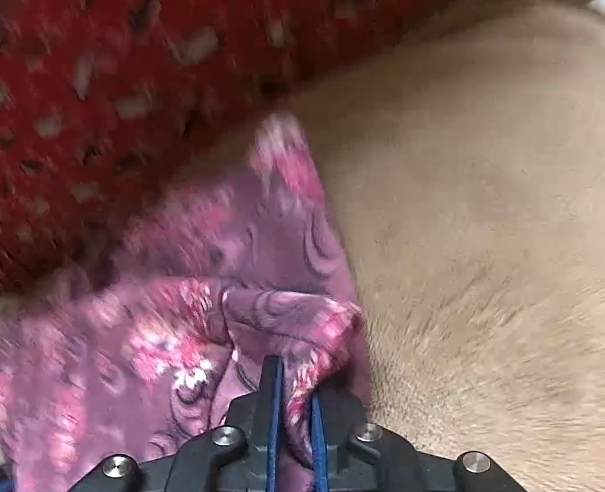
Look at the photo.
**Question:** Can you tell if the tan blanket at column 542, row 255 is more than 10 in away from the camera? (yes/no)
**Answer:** No

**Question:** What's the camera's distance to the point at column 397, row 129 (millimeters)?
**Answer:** 169 mm

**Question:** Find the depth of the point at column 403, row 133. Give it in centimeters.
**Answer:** 16.5 cm

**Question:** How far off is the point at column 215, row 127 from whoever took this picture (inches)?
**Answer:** 12.6 in

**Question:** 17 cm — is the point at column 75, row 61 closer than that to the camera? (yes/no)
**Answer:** No

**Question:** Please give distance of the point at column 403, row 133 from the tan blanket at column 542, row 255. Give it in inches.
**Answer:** 3.6 in

